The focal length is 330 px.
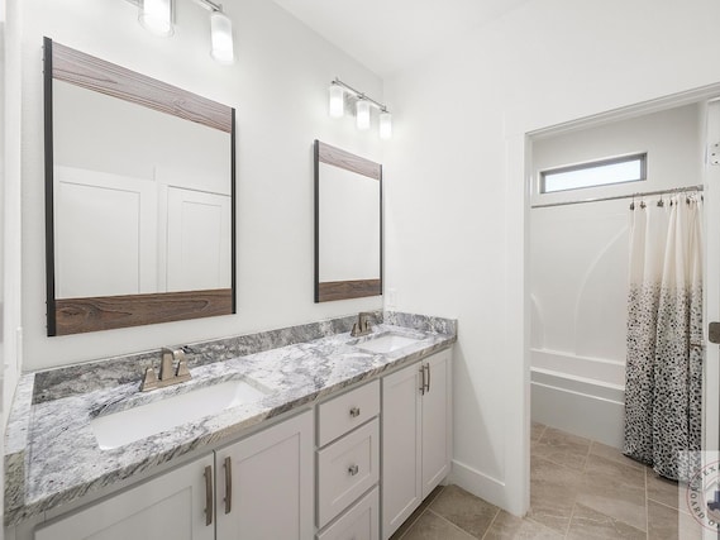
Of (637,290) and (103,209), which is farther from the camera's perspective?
(637,290)

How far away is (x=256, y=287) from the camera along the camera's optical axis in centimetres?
165

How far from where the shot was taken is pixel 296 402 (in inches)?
43.3

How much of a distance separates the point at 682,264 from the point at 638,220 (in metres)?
0.44

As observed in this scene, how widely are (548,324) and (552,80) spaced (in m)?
2.18

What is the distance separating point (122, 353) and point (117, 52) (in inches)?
44.0

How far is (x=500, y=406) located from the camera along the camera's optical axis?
1779mm

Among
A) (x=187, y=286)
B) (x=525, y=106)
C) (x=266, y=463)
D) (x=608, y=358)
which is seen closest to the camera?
(x=266, y=463)

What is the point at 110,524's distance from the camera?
765mm

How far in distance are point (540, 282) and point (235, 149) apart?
2.84 m

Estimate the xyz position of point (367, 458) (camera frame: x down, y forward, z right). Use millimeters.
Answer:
(796, 1386, 35)

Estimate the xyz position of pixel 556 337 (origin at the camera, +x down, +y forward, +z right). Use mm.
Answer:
(619, 2958, 1818)

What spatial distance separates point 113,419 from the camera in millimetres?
1083

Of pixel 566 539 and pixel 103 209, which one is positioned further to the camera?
pixel 566 539

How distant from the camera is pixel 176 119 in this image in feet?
4.53

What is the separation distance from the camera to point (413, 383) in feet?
5.35

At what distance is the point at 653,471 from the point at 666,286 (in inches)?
46.1

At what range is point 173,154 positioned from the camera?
1.37m

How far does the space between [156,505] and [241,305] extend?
87cm

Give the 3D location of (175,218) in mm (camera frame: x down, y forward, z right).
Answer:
(-212, 1370, -749)

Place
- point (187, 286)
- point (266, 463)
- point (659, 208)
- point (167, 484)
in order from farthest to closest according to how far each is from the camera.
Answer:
point (659, 208), point (187, 286), point (266, 463), point (167, 484)

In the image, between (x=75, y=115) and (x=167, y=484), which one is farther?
(x=75, y=115)

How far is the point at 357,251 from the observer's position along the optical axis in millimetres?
2145
